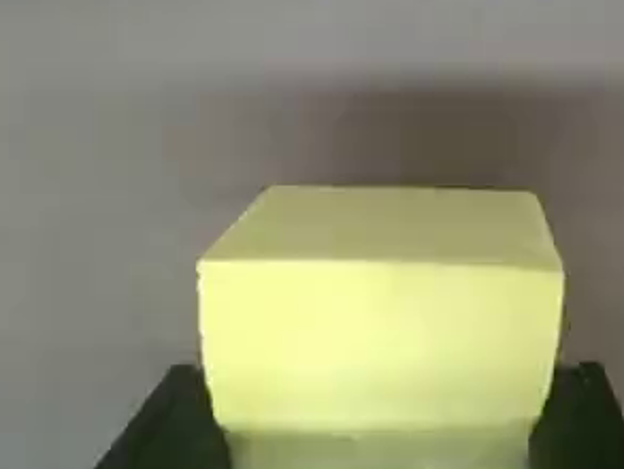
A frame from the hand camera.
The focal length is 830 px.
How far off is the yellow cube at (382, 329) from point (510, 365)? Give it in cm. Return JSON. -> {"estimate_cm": 2.0}
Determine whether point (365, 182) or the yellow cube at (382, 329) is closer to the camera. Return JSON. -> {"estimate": "yellow cube at (382, 329)"}
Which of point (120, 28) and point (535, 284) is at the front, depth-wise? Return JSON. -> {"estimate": "point (535, 284)"}
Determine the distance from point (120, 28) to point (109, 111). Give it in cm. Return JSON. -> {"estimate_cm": 2.0}
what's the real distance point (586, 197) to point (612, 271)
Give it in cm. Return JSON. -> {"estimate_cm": 2.0}
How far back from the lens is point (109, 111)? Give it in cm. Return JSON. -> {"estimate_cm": 20.5}
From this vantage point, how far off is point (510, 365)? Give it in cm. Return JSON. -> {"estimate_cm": 12.5}
